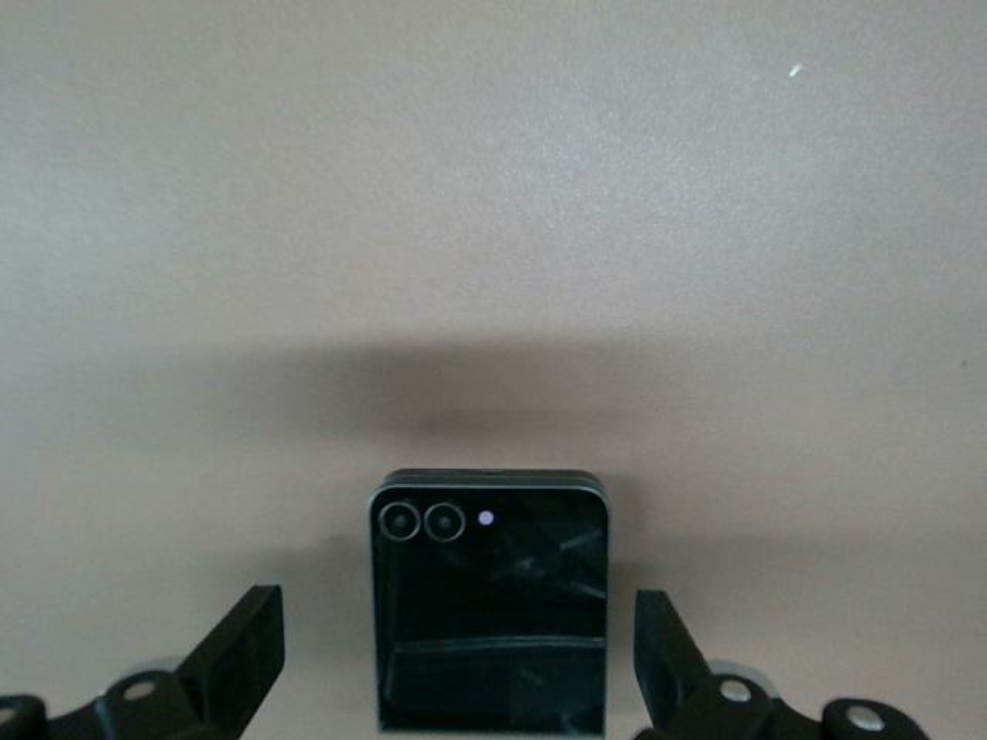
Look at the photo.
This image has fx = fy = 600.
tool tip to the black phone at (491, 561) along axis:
0.01 meters
